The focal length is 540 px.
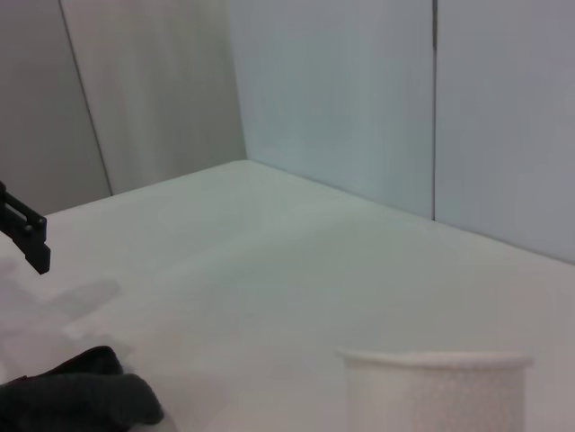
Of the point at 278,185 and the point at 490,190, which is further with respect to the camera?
the point at 278,185

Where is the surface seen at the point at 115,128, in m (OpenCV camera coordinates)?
(-0.531, -0.269, 1.634)

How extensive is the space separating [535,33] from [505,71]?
1.53 inches

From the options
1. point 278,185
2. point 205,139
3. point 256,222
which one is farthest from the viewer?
point 205,139

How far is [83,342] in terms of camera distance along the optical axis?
0.441 m

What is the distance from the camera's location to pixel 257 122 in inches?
31.66

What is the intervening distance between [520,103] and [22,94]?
5.068ft

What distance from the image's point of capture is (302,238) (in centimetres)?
57.9

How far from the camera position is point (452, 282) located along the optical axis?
1.534 feet

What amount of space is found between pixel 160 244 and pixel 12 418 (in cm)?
27.6

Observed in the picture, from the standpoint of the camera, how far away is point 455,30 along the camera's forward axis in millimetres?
487

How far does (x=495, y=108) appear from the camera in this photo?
18.90 inches

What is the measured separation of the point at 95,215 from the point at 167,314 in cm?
28.6

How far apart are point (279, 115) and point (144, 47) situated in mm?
746

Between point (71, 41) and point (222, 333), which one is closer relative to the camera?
point (222, 333)

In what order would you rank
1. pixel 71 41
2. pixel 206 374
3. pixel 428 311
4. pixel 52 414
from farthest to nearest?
pixel 71 41, pixel 428 311, pixel 206 374, pixel 52 414

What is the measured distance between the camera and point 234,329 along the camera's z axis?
0.435 metres

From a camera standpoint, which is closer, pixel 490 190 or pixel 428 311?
pixel 428 311

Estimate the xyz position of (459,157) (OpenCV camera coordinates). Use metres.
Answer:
(0.161, -0.059, 0.528)

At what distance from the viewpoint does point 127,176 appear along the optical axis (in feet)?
5.526

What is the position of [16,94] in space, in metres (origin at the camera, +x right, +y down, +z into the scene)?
(-0.810, -0.361, 1.609)

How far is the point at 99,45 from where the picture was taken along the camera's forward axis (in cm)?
154.0

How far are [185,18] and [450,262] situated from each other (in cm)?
91.2
